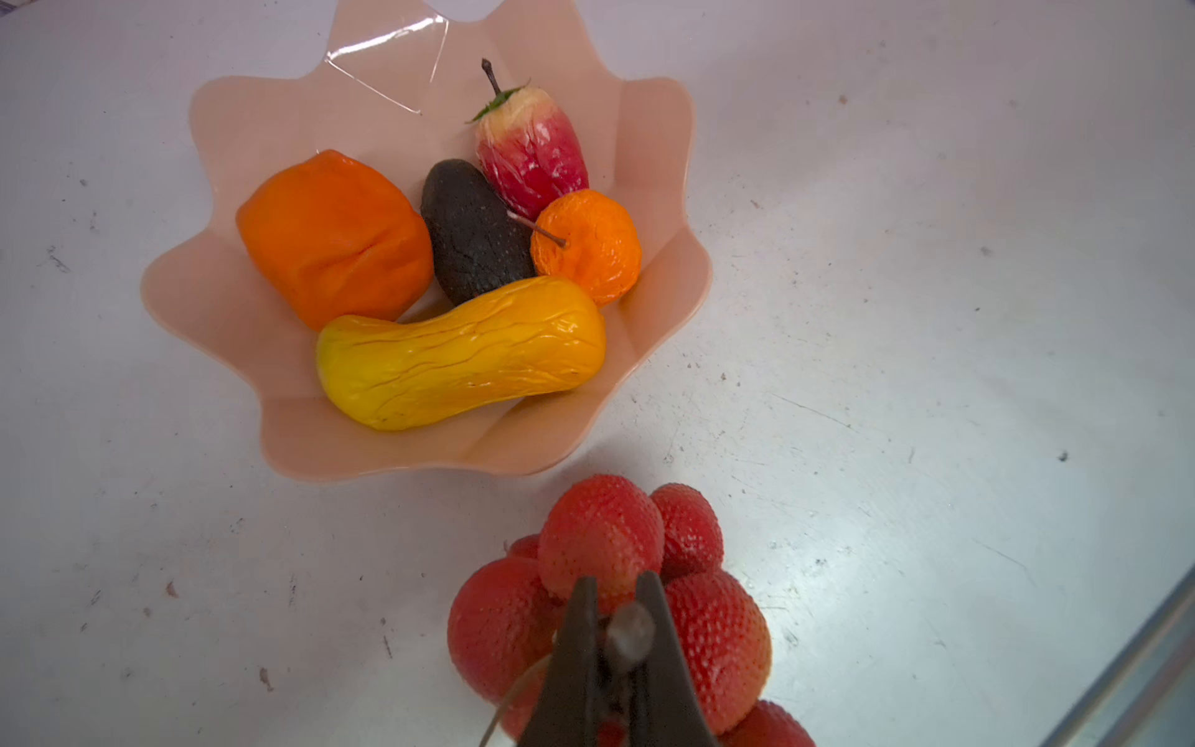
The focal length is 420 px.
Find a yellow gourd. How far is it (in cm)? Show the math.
Position in the image: (516, 343)
Opposite edges: (321, 383), (604, 326)
Apparent size = sqrt((604 - 321)**2 + (383 - 326)**2) = 289 px
Real size ~ 11.7 cm
Depth = focal length * real size / apparent size = 420 * 11.7 / 289 = 17.0 cm
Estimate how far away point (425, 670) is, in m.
0.201
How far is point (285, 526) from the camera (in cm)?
21.5
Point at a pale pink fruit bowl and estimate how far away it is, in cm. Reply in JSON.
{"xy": [396, 89], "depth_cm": 24.1}
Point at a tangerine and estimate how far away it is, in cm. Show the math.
Position in the image: (599, 258)
Opposite edges: (539, 216), (639, 270)
Apparent size = sqrt((639 - 539)**2 + (270 - 216)**2) = 114 px
Real size ~ 5.5 cm
Depth = focal length * real size / apparent size = 420 * 5.5 / 114 = 20.3 cm
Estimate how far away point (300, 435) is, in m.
0.172
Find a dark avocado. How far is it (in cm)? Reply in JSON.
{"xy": [479, 242], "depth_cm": 20.1}
